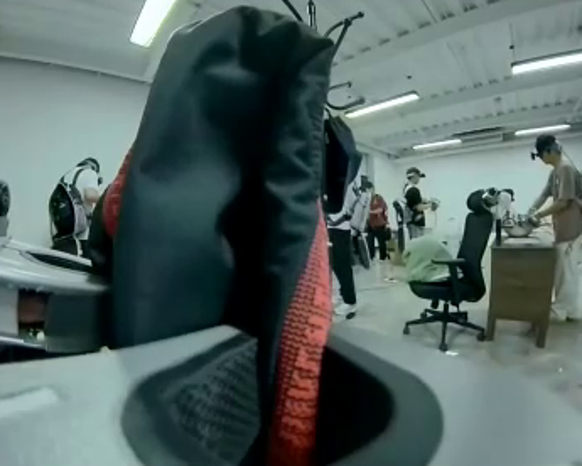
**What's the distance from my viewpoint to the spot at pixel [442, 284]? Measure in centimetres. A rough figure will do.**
Depth: 189 cm.

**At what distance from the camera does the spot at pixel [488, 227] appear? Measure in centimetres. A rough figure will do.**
172 cm, roughly.

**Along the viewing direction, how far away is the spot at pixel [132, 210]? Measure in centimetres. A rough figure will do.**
Maybe 9 cm.

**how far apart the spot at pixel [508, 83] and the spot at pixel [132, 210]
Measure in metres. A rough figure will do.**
roughly 4.66 m

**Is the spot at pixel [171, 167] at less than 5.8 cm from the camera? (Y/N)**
N

